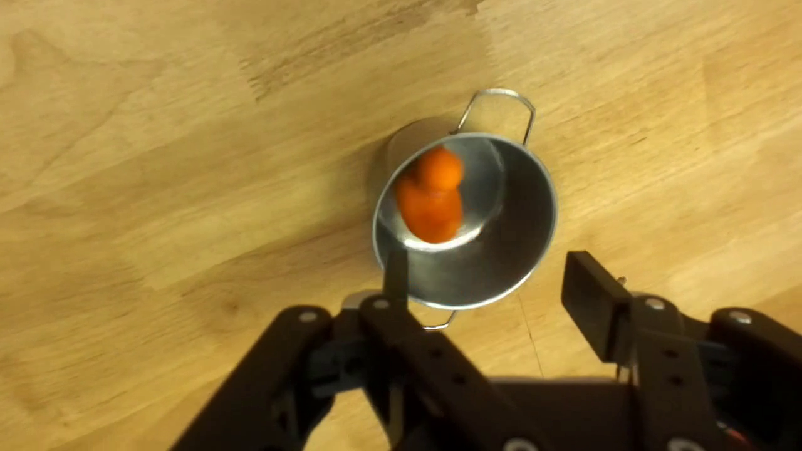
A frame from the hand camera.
**Question:** Tell me the coordinates of the orange rubber duck in the camera's frame of reference, where the axes are x right, y down, z forward, in mm.
**Answer:** [13, -18, 244]

